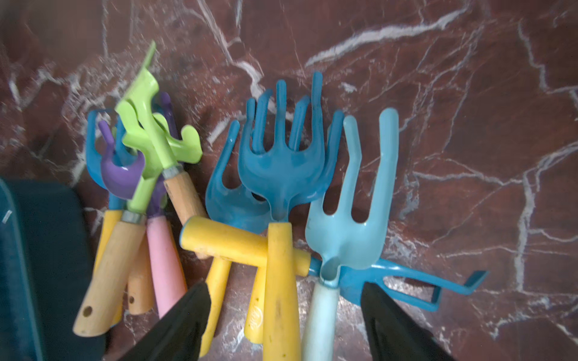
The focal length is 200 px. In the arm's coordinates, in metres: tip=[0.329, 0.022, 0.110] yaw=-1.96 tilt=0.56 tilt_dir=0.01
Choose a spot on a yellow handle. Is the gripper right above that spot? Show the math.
Yellow handle: at (278, 281)
Going straight down, the gripper lands at: (303, 253)
Gap right in the image ≈ -0.013 m
Gap up in the image ≈ -0.011 m
Image right, in the arm's axes = (cos(yaw), sin(yaw)) = (cos(-1.96), sin(-1.96)) = (-0.379, -0.925)
Image up, in the arm's axes = (-sin(yaw), cos(yaw)) = (0.925, -0.379)
Move = gap right × image right + gap up × image up = -0.013 × (-0.379, -0.925) + (-0.011) × (0.925, -0.379) = (-0.005, 0.016) m
Goal = tip + move = (0.329, 0.022) + (-0.005, 0.016) = (0.324, 0.038) m
Distance to move = √((-0.005)² + 0.016²) = 0.017 m
Lined up (within 0.02 m)? 0.017 < 0.02, so yes
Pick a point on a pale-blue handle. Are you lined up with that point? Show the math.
Pale-blue handle: at (321, 312)
Going straight down, the gripper lands at: (303, 253)
Gap right in the image ≈ 0.014 m
Gap up in the image ≈ -0.032 m
Image right, in the arm's axes = (cos(yaw), sin(yaw)) = (cos(-1.96), sin(-1.96)) = (-0.379, -0.925)
Image up, in the arm's axes = (-sin(yaw), cos(yaw)) = (0.925, -0.379)
Move = gap right × image right + gap up × image up = 0.014 × (-0.379, -0.925) + (-0.032) × (0.925, -0.379) = (-0.035, -0.001) m
Goal = tip + move = (0.329, 0.022) + (-0.035, -0.001) = (0.294, 0.021) m
Distance to move = √((-0.035)² + (-0.001)²) = 0.035 m
Lined up (within 0.02 m)? 0.035 ≥ 0.02, so no
